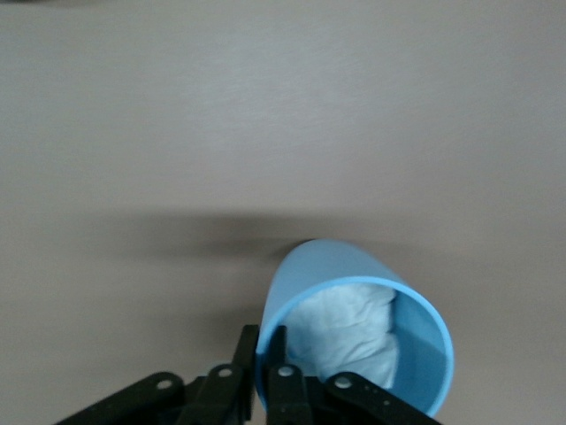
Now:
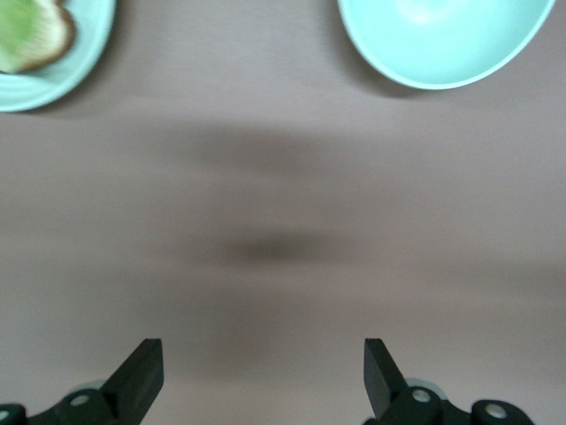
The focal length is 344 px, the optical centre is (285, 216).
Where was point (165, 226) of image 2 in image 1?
[219, 157]
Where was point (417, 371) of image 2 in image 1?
out of view
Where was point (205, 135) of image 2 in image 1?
[274, 18]
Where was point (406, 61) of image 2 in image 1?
out of view
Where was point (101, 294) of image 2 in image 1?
[124, 274]
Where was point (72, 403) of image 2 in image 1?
on the gripper
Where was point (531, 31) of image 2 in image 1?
out of view
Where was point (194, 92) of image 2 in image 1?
out of view
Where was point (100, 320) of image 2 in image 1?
[121, 317]
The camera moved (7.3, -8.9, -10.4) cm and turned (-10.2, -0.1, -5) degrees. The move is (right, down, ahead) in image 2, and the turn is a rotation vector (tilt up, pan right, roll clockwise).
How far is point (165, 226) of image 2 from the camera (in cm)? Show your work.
In image 1: (219, 157)
Lens distortion: small
Corrected for the turn = (219, 157) rotated by (10.2, 0.1, 5) degrees = (225, 85)
Disparity in y = 85 − 226 = -141 px
Pixels from centre = 85 − 216 = -131 px
Depth = (focal length × move down − pixels from centre × move ahead) / disparity = (344 × (-8.9) − (-131) × (-10.4)) / (-141) = (-3061.6 − 1362.4) / (-141) = -4424 / (-141) = 31.4 cm
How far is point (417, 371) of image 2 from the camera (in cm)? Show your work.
In image 1: out of view, so can't triangulate
Depth ≈ 37.8 cm
